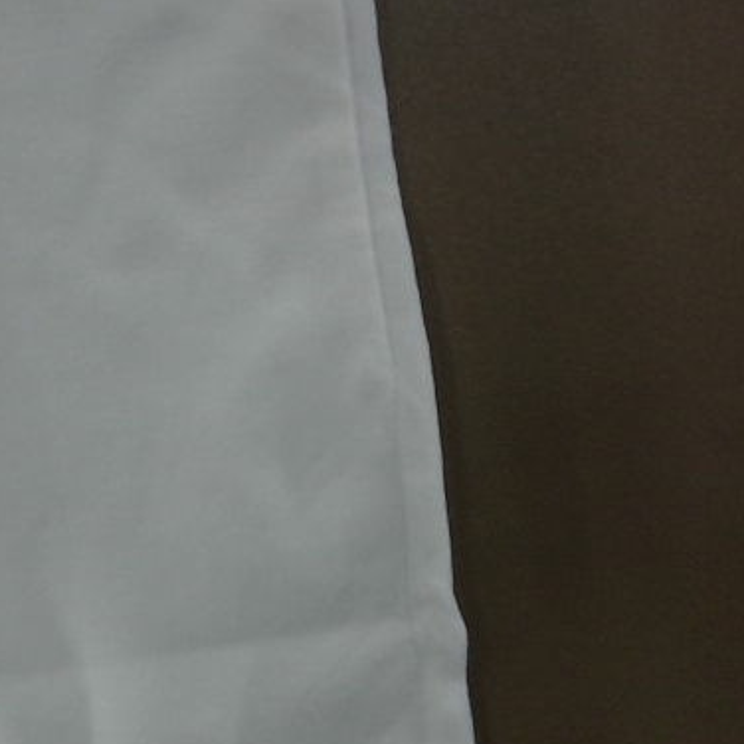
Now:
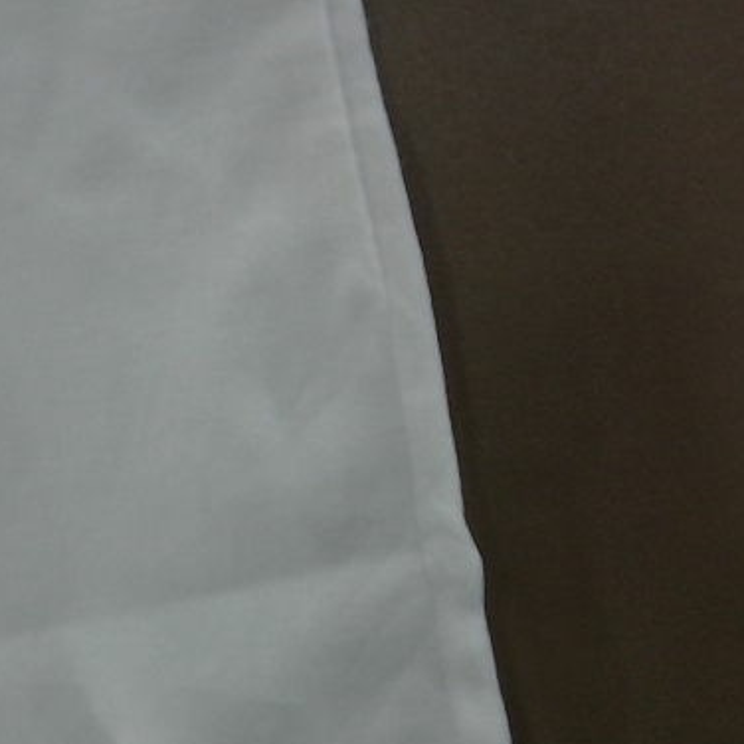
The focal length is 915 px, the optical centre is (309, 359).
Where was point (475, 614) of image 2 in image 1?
[458, 681]
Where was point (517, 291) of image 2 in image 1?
[514, 386]
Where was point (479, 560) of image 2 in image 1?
[464, 632]
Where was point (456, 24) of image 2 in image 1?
[472, 138]
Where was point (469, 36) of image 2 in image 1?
[484, 150]
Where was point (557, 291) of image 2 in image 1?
[550, 388]
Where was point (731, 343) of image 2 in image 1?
[706, 446]
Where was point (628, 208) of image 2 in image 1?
[619, 316]
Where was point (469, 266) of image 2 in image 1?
[472, 360]
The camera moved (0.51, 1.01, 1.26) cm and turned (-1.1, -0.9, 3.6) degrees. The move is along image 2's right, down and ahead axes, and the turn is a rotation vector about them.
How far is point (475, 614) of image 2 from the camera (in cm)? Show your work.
Match in image 1: (458, 681)
Lens distortion: small
Corrected for the turn = (458, 681) rotated by (1.1, 0.9, -3.6) degrees = (491, 652)
Disparity in y = 652 - 614 = 38 px
Pixels from centre = 652 - 359 = 293 px
Depth = (focal length * move down - pixels from centre * move ahead) / disparity = (915 * 1.01 - 293 * 1.26) / 38 = (924.15 - 369.18) / 38 = 554.97 / 38 = 14.6 cm
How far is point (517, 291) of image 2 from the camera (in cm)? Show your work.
Match in image 1: (514, 386)
Lens distortion: small
Corrected for the turn = (514, 386) rotated by (1.1, 0.9, -3.6) degrees = (530, 355)
Disparity in y = 355 - 291 = 64 px
Pixels from centre = 355 - 359 = -4 px
Depth = (focal length * move down - pixels from centre * move ahead) / disparity = (915 * 1.01 - (-4) * 1.26) / 64 = (924.15 - (-5.04)) / 64 = 929.19 / 64 = 14.5 cm
